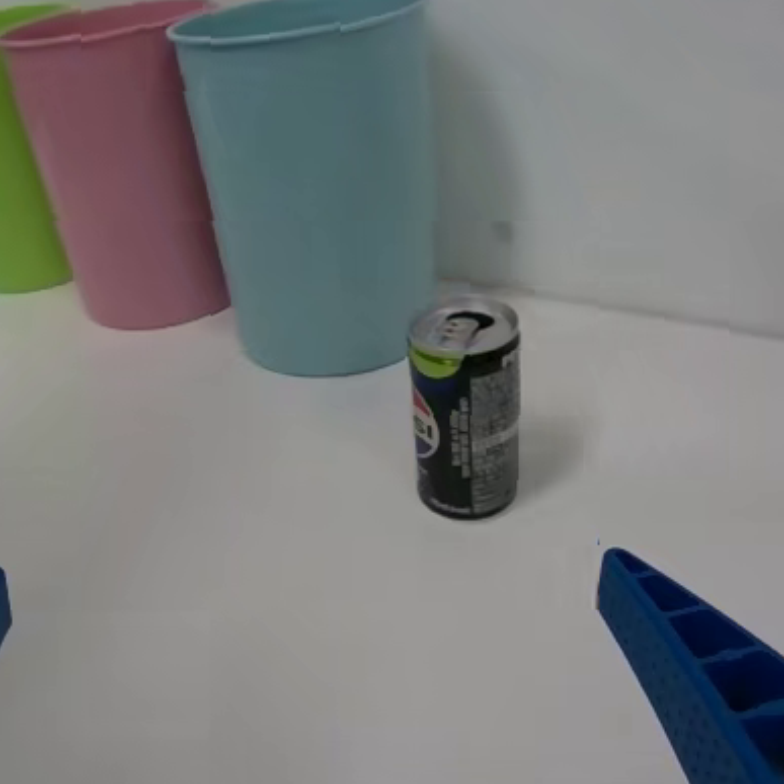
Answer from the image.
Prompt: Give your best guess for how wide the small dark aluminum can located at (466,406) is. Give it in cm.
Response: 5.0cm

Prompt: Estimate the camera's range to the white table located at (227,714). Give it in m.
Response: 0.325m

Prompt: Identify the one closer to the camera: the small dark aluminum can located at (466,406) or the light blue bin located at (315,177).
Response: the small dark aluminum can

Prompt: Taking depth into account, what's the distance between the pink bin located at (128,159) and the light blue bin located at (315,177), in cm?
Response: 15.9cm

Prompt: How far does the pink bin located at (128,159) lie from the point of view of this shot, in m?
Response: 0.551m

